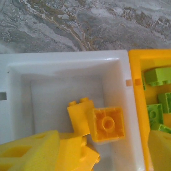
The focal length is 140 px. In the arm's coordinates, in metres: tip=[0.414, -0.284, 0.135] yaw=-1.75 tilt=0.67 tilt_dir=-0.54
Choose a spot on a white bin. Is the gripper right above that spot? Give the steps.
White bin: at (57, 59)
Spot straight below the gripper: (88, 127)
Error right in the picture ~ -0.034 m
Error up in the picture ~ 0.064 m
Picture right, in the arm's axes = (cos(yaw), sin(yaw)) = (cos(-1.75), sin(-1.75)) = (-0.178, -0.984)
Picture up, in the arm's axes = (-sin(yaw), cos(yaw)) = (0.984, -0.178)
Move = error right * picture right + error up * picture up = -0.034 * (-0.178, -0.984) + 0.064 * (0.984, -0.178) = (0.069, 0.022) m
Goal = tip + move = (0.414, -0.284) + (0.069, 0.022) = (0.483, -0.262) m
Distance to move = sqrt(0.069**2 + 0.022**2) = 0.072 m
Lined up (within 0.02 m)? 0.072 >= 0.02, so no
